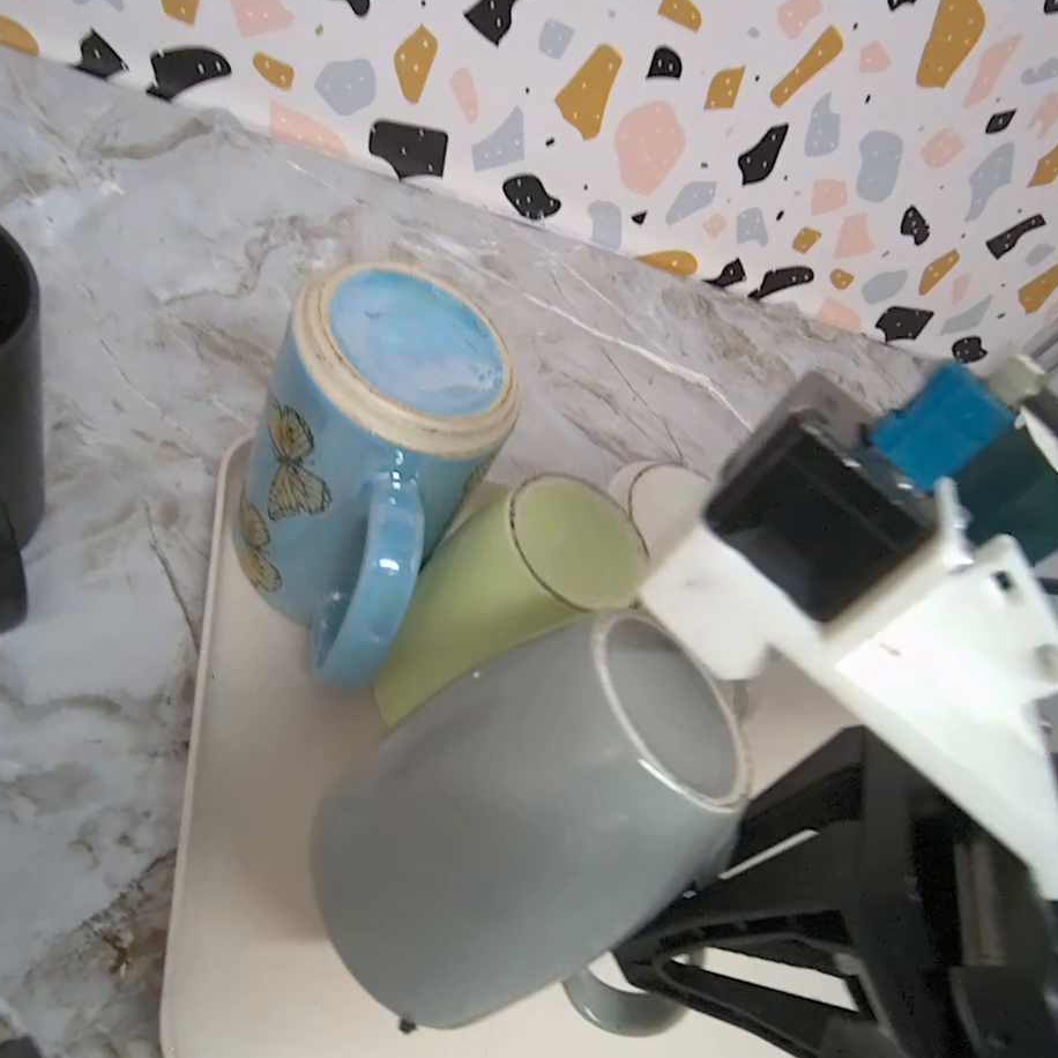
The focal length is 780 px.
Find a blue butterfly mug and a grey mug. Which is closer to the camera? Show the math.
Blue butterfly mug: pixel (395, 394), depth ≈ 24.4 cm
Grey mug: pixel (549, 798), depth ≈ 16.6 cm
Compare the depths: 16.6 < 24.4
Answer: grey mug
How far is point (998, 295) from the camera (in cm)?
72.3
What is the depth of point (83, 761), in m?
0.27
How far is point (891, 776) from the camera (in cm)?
16.9
